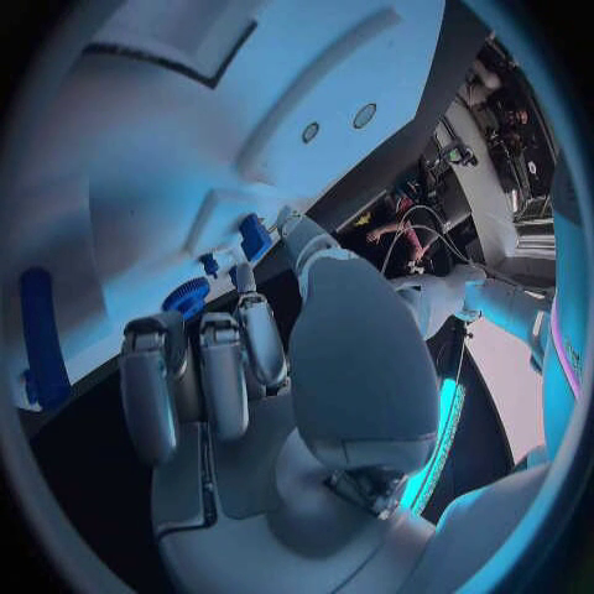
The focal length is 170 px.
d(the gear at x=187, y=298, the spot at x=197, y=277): 2.2cm
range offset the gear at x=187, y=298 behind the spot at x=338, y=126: 7.4cm
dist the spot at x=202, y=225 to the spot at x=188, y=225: 1.0cm
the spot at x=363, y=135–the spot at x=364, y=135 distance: 0.2cm
